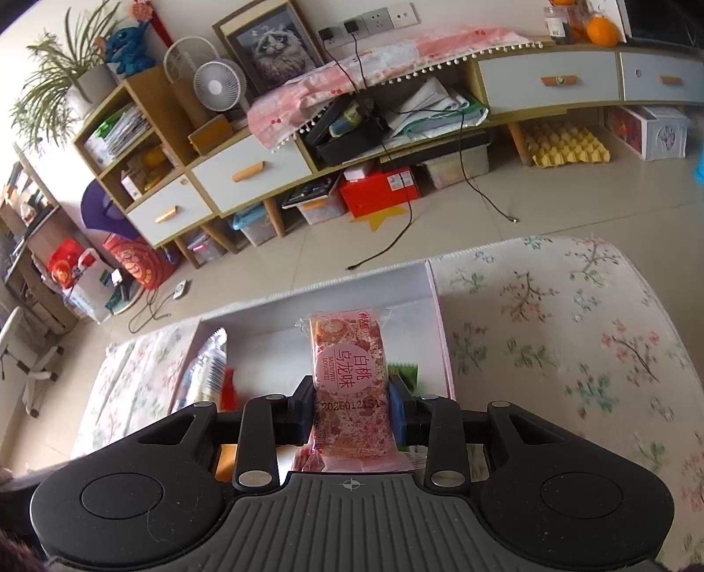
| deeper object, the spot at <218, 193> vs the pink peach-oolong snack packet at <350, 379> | The spot at <218, 193> |
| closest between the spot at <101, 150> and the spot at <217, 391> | The spot at <217, 391> |
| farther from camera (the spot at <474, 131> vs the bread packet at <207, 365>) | The spot at <474, 131> |
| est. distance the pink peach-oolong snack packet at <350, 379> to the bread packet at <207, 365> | 0.118 m |
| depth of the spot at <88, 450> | 0.340 m |
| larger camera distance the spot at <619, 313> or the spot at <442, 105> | The spot at <442, 105> |
